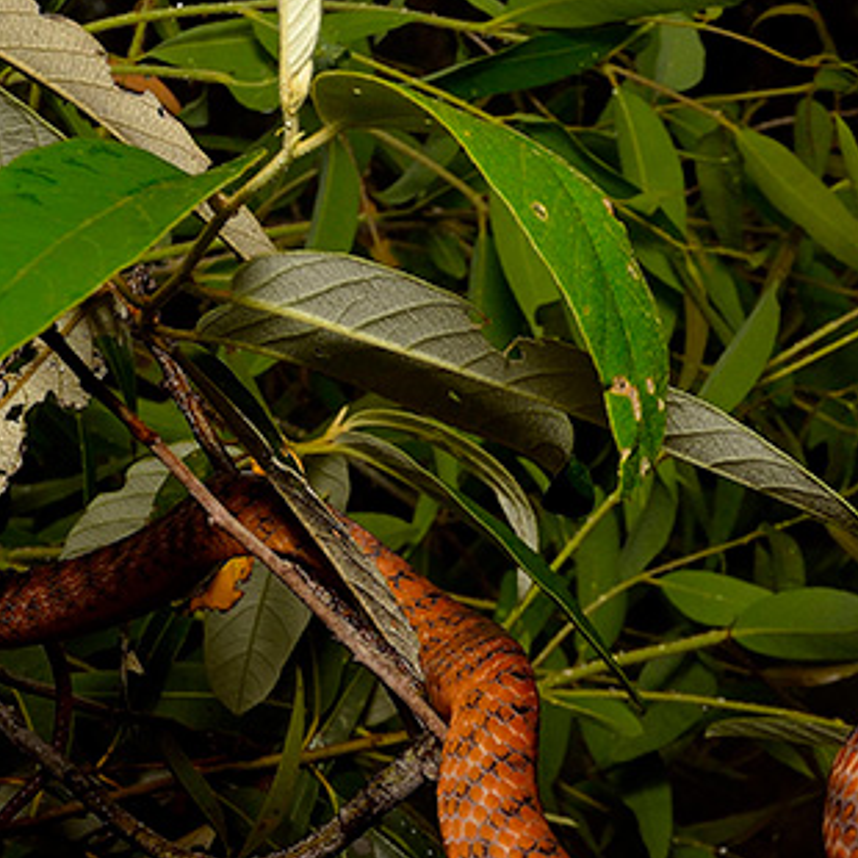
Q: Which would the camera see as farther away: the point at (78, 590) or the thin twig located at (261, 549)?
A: the point at (78, 590)
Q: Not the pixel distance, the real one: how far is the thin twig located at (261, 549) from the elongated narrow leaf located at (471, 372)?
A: 48 mm
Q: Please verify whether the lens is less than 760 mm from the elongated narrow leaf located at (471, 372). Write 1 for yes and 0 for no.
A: 1
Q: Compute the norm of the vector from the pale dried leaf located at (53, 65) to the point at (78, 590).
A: 160 mm
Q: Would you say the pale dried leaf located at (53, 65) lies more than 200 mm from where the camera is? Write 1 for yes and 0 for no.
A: 1
